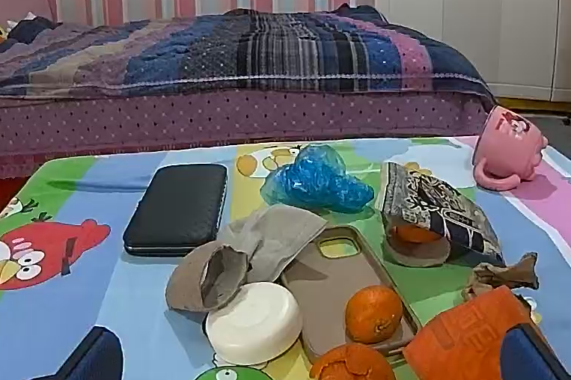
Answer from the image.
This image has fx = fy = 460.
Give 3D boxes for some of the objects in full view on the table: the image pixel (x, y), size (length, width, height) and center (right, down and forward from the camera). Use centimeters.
white round container: [263, 321]; [5.5, 4.8, 2.5]; [-2.0, 8.7, 27.9] cm

